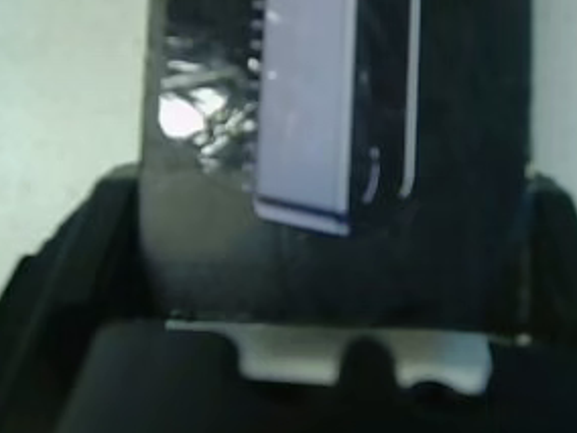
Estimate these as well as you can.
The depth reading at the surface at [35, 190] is 4.3 inches.
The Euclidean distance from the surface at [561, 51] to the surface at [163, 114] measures 3.3 inches.
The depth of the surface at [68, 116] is 4.5 inches.
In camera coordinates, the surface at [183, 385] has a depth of 2.1 inches.
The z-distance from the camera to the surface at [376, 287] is 3.4 inches.
